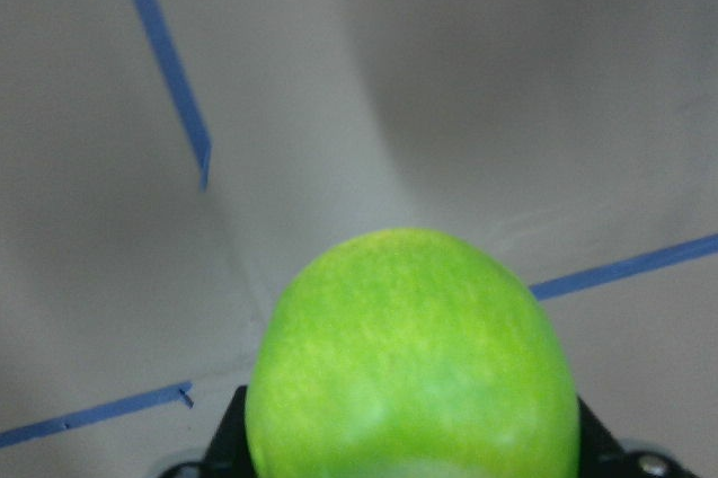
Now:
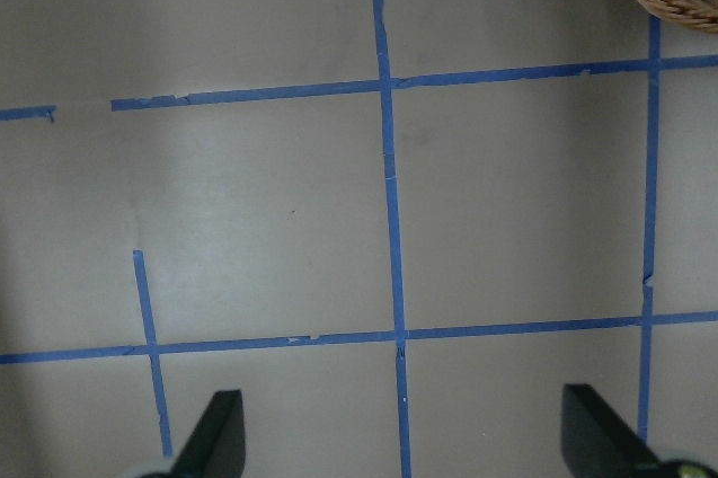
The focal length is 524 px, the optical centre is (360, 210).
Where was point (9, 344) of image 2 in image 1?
out of view
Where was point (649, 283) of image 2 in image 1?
out of view
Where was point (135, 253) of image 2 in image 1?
out of view
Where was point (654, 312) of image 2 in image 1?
out of view
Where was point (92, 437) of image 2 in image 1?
out of view
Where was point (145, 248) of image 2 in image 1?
out of view
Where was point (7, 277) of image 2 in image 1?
out of view
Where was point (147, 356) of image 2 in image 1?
out of view
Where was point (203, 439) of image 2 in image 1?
on the gripper
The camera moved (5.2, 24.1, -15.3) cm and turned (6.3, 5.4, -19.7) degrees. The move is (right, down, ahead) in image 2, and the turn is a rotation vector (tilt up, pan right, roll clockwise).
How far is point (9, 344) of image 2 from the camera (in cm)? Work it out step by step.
Same point in image 1: out of view, so can't triangulate
Depth ~ 52.4 cm
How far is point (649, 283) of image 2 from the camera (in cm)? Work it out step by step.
Same point in image 1: out of view, so can't triangulate
Depth ~ 49.4 cm
